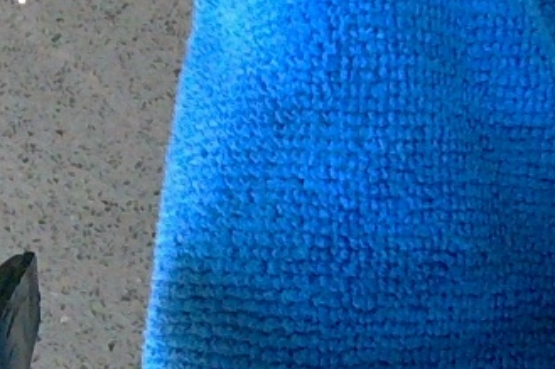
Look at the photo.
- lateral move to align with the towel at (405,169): Right 1.5 cm
